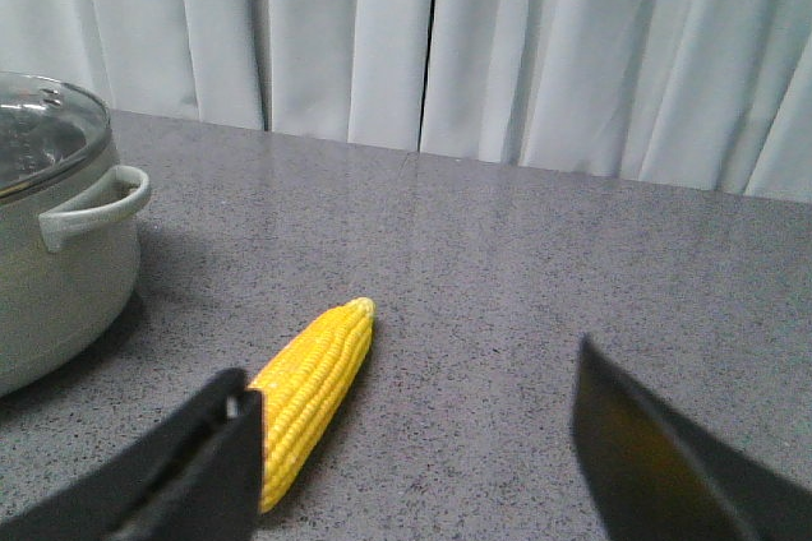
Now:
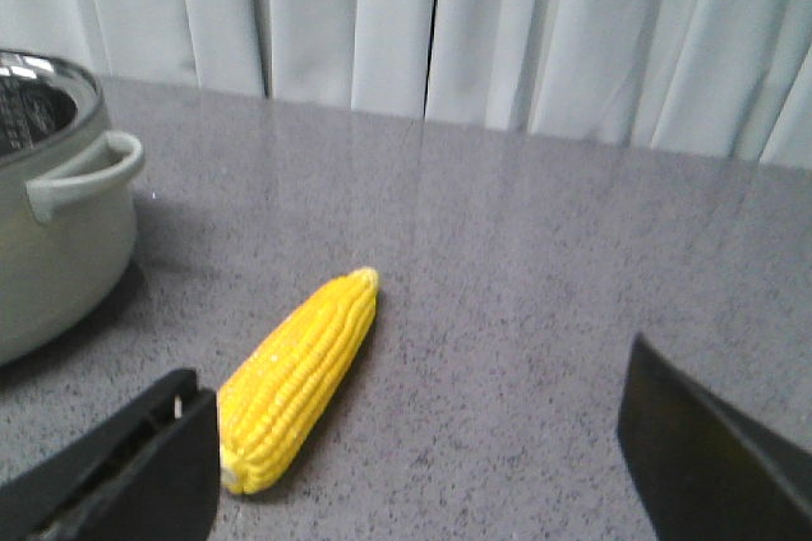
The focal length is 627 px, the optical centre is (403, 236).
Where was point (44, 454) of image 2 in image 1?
[49, 479]
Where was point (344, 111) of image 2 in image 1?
[341, 144]
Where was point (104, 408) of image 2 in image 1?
[107, 436]
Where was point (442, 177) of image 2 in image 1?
[436, 209]
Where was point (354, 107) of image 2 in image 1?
[351, 140]
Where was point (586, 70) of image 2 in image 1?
[575, 106]
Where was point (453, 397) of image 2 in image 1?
[447, 424]
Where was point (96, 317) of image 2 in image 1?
[99, 345]
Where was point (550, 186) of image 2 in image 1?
[542, 218]
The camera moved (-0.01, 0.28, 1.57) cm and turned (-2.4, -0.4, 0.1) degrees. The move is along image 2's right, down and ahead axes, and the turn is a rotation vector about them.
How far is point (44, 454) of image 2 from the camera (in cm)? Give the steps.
Match in image 1: (49, 479)
Lens distortion: small
Without the rotation = (49, 479) rotated by (2.4, 0.4, -0.1) degrees = (60, 449)
Parallax in x = 60 - 44 = 16 px
Pixels from centre = 60 - 403 = -343 px
Depth = (focal length * move right - pixels from centre * move ahead) / parallax = (627 * (-0.01) - (-343) * 1.57) / 16 = (-6.27 - (-538.51)) / 16 = 532.24 / 16 = 33.3 cm
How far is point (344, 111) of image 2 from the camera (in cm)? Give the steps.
Match in image 1: (341, 144)
Lens distortion: small
Without the rotation = (341, 144) rotated by (2.4, 0.4, -0.1) degrees = (345, 117)
Parallax in y = 117 - 111 = 6 px, too small to triangulate
Estimated depth ≈ 75.9 cm
